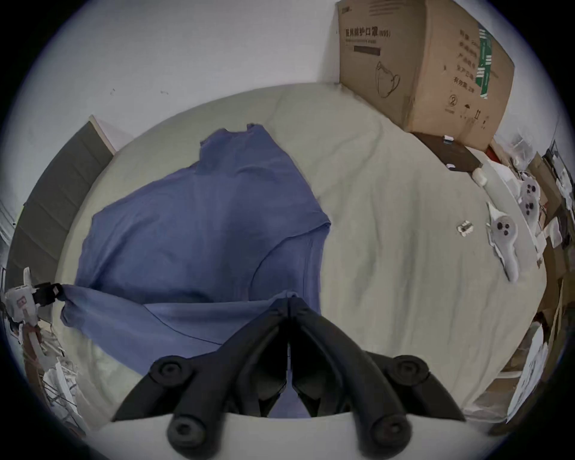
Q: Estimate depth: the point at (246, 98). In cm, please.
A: 56.6 cm
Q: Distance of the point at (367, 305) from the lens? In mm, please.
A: 156 mm
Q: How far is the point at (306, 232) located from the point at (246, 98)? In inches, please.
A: 27.3 in
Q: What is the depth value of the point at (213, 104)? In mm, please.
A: 601 mm
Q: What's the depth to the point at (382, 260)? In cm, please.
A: 17.9 cm
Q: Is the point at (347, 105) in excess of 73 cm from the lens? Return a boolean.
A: false
